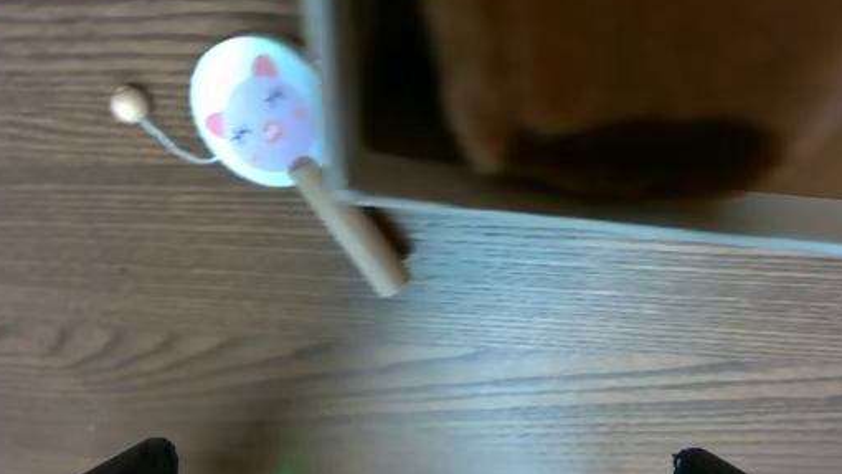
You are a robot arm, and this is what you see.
From which side of the photo should a sideways-moving cover start so that the small rattle seen at (256,113) stays visible longer than the brown plush seen at (643,78), left or right?

right

If a robot cleared objects in order of distance from the camera, farthest first, would the small rattle seen at (256,113) be cleared before the brown plush seen at (643,78)?

yes

Would the brown plush seen at (643,78) be on the right or left hand side of a person looking over the camera's shoulder?

right

In a depth image where larger numbers mean farther from the camera, which would have the smaller value, the small rattle seen at (256,113) or the brown plush seen at (643,78)?

the brown plush

